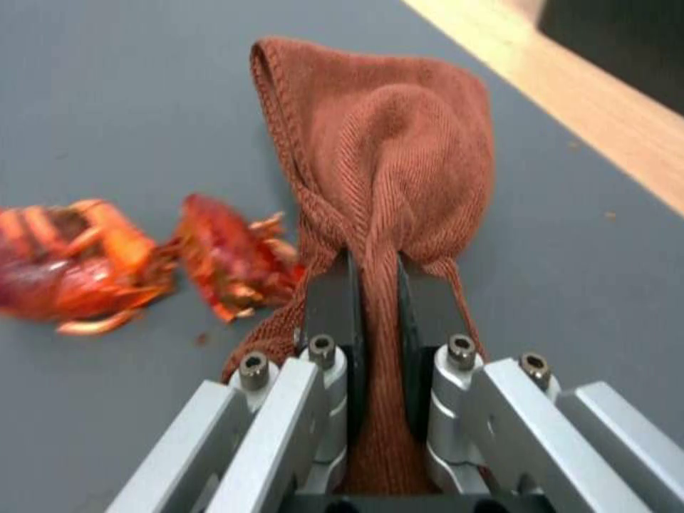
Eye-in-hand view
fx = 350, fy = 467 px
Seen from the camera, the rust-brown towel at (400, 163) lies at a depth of 13.1 centimetres.
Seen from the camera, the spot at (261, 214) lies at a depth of 15.9 centimetres.
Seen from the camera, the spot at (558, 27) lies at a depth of 30.4 centimetres.
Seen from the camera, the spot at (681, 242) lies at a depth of 18.7 centimetres.
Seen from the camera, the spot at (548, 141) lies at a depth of 22.4 centimetres.
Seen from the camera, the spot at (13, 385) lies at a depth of 10.9 centimetres.
